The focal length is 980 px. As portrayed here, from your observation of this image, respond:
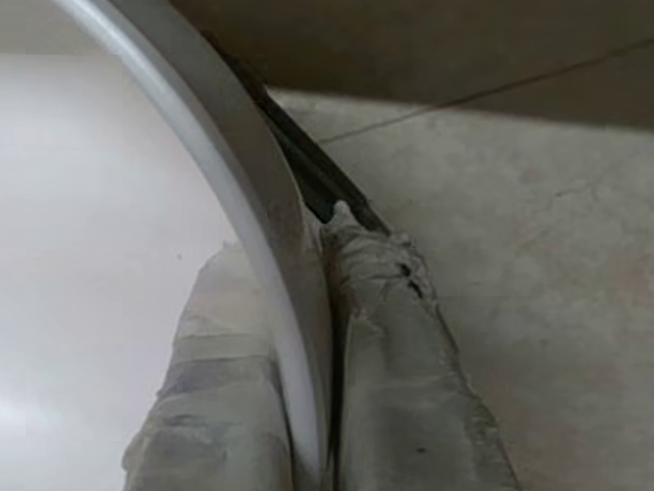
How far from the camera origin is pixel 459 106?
695 mm

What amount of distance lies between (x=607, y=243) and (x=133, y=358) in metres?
0.588

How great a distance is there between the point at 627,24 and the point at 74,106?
1.904 feet

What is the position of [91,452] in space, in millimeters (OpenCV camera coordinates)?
(-40, 35, 159)

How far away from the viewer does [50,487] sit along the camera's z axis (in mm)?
155

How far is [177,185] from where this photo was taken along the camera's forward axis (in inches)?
5.80

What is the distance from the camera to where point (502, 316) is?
2.401ft

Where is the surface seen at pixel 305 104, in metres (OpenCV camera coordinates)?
(-0.017, -0.100, 0.717)

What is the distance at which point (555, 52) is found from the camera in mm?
672

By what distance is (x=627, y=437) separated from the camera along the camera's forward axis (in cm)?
73.8

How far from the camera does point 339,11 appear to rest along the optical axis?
0.694 metres

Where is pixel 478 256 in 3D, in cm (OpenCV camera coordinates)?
(10.7, 0.9, 72.3)

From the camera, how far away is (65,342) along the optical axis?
15.5 centimetres

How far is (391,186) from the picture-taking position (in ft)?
2.359
